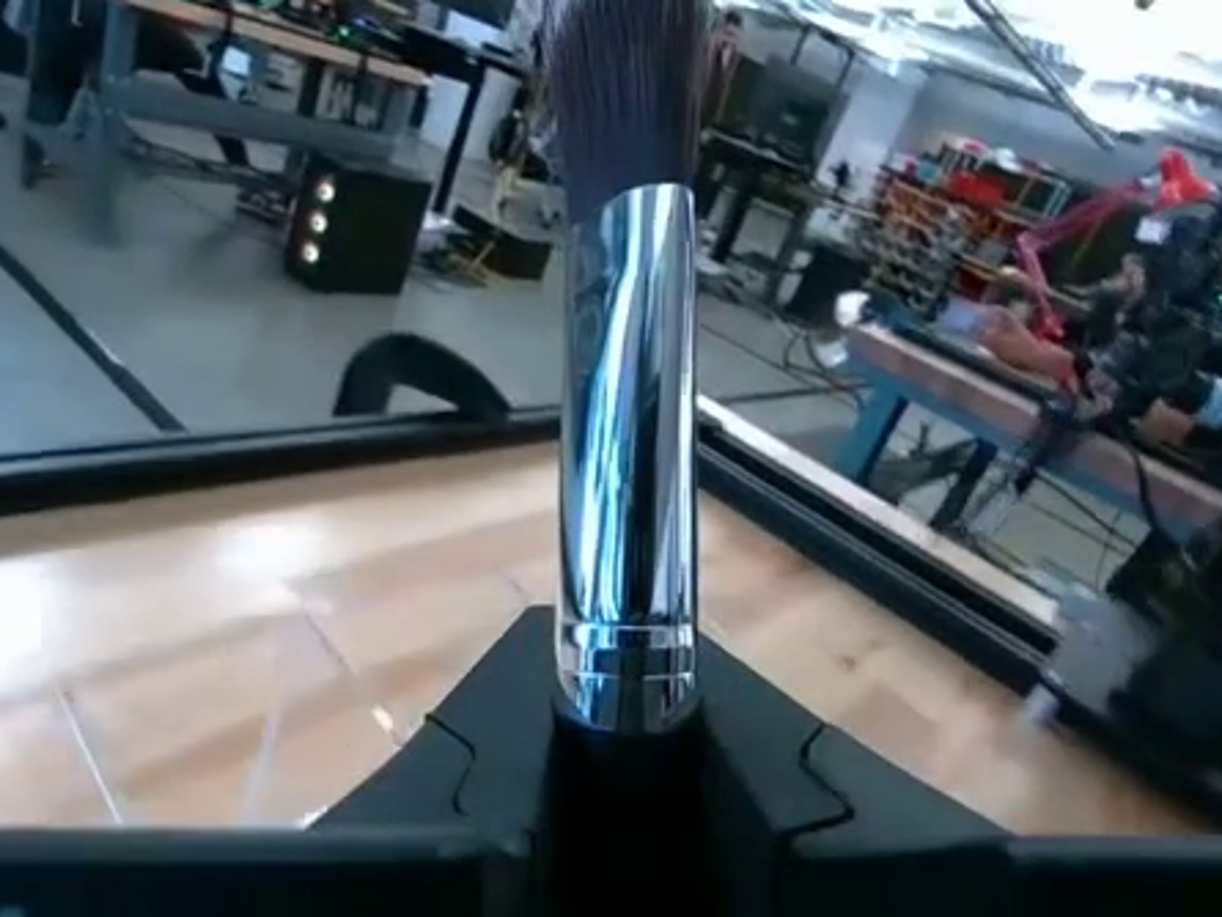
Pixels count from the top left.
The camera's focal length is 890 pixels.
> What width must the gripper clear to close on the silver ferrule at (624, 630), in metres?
roughly 0.011 m
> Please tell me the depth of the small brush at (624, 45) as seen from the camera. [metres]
roughly 0.075 m
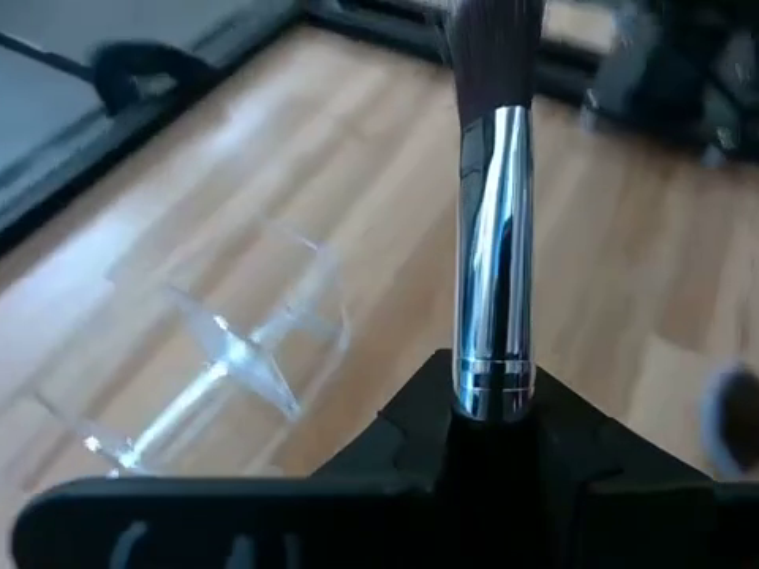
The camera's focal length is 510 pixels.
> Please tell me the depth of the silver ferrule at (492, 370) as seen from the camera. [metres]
roughly 0.076 m
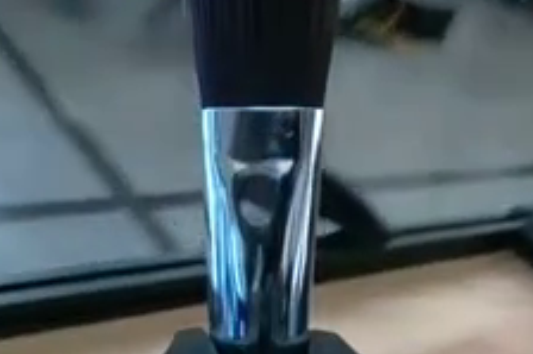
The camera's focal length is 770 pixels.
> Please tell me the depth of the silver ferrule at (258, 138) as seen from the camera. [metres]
roughly 0.092 m
